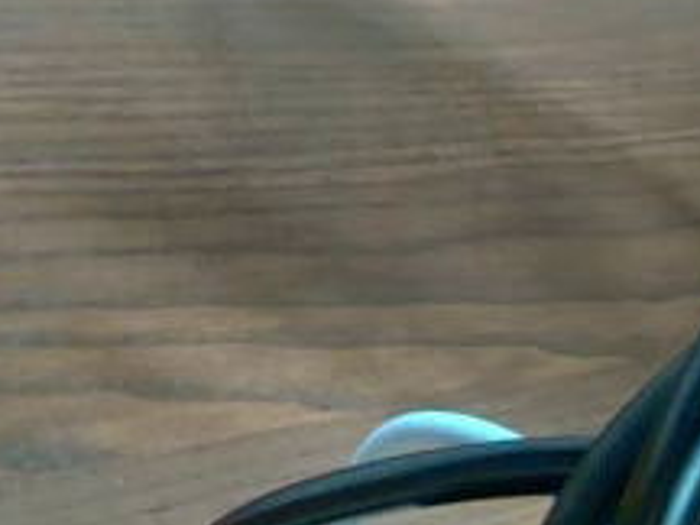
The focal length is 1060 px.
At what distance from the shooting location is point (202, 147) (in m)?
0.357

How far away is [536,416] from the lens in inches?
13.90

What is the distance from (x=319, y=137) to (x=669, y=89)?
148mm

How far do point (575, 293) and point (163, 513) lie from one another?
0.155 meters

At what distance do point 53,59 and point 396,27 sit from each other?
11.8 cm

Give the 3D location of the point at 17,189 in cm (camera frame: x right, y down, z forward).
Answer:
(-9.7, -2.2, 33.8)

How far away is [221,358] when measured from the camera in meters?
0.336

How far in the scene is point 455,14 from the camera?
0.398 metres

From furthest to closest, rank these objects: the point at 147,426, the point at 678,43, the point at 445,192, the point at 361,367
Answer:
the point at 678,43 → the point at 445,192 → the point at 361,367 → the point at 147,426

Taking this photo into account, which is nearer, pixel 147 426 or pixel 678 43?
pixel 147 426

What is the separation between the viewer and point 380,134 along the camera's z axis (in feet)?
1.227

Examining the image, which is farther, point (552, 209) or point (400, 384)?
point (552, 209)

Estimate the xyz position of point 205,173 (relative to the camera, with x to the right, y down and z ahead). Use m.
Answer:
(-0.045, -0.029, 0.354)

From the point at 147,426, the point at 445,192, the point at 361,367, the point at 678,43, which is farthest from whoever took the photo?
the point at 678,43

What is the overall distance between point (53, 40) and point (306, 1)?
0.086 m

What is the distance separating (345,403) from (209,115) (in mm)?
105

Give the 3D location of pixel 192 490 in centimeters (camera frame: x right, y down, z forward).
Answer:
(-4.4, 6.6, 32.1)

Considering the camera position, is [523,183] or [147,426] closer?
[147,426]

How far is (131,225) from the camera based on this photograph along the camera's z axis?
0.343m

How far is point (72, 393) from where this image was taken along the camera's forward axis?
323 millimetres

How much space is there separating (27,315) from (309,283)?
0.083 meters

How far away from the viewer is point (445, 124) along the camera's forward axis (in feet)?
1.252

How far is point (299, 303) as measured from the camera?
13.66 inches
